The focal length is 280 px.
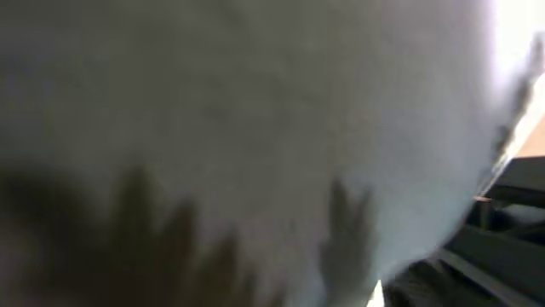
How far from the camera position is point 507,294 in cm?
6.4

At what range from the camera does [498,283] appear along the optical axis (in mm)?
66
